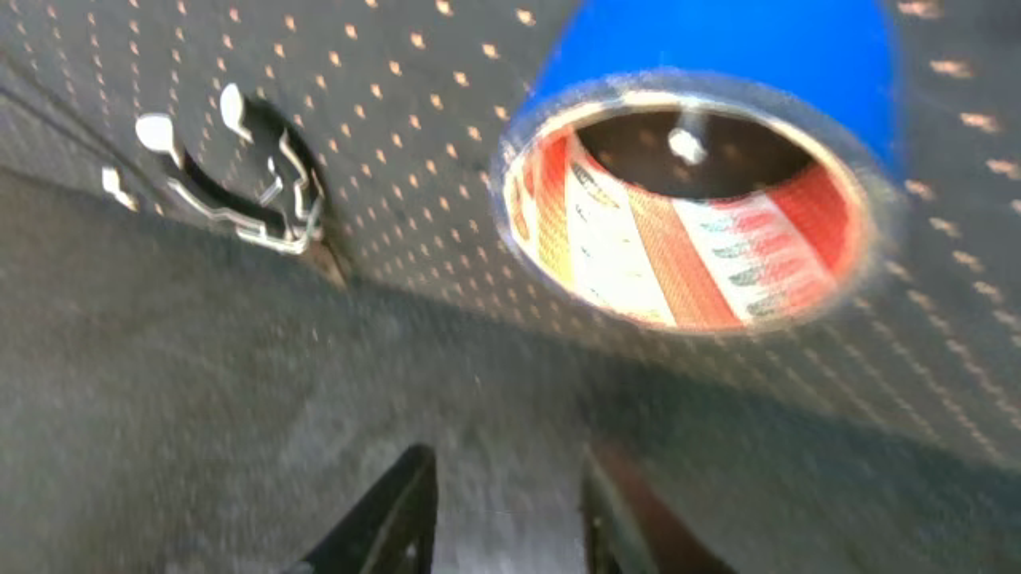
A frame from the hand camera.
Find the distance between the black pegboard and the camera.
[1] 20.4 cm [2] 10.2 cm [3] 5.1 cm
1
